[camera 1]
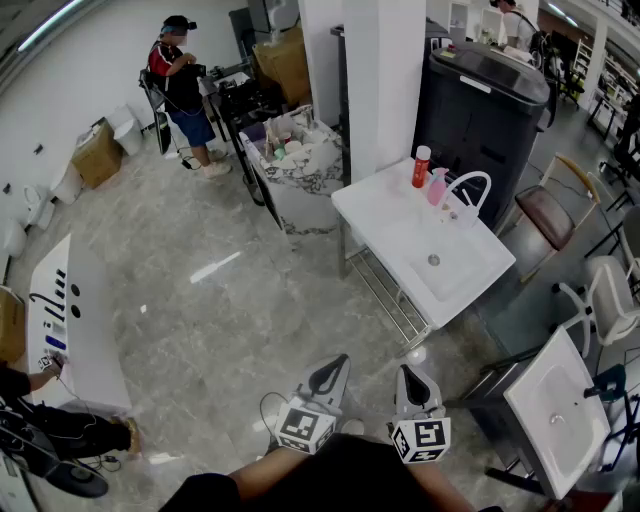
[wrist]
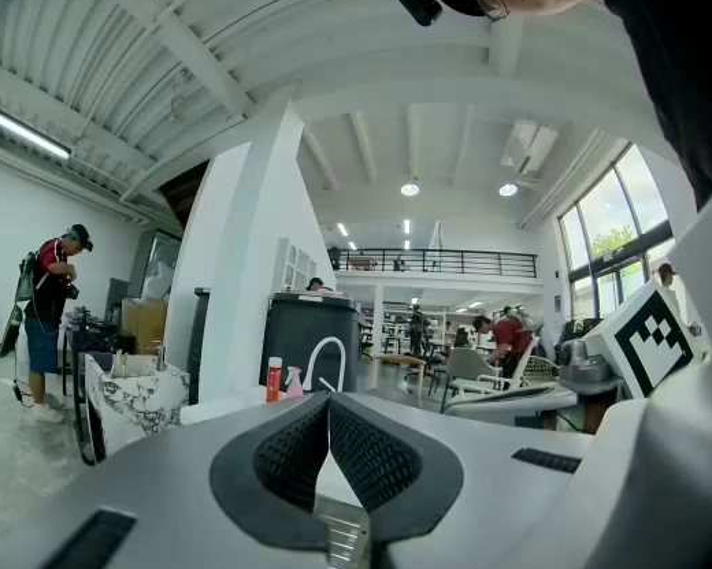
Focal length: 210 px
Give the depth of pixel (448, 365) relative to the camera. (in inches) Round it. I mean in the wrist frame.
The camera is 71 inches from pixel (448, 365).

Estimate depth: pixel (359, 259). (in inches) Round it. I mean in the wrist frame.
It's about 271 inches away.

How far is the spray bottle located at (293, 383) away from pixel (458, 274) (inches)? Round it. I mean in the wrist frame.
approx 248 inches

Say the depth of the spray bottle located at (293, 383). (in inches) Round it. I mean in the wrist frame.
Looks like 32 inches.

